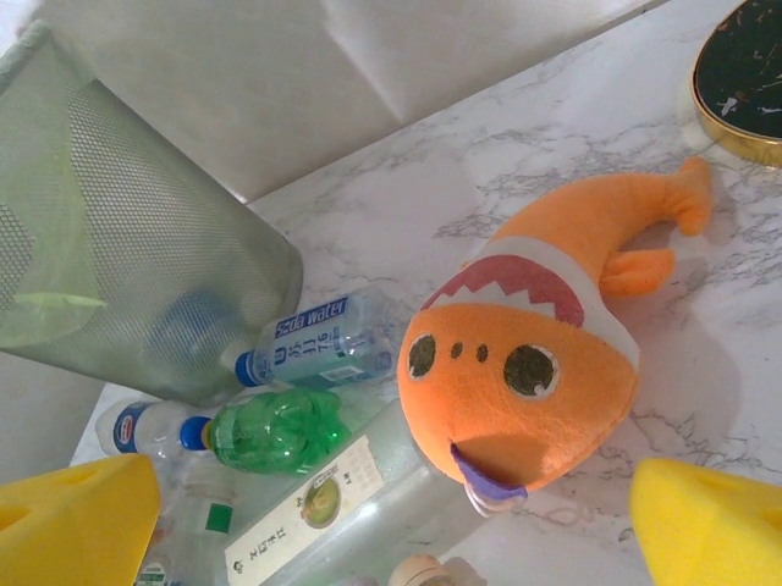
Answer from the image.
how far the blue-labelled bottle @ (340,342) from the orange fish toy @ (517,372)
In cm, please.
15.7
To pick up the orange fish toy @ (517,372), how wide is it across (cm)?
10.5
How far off is the green bottle @ (284,432) from the white label @ (346,482) (cm)?
7.5
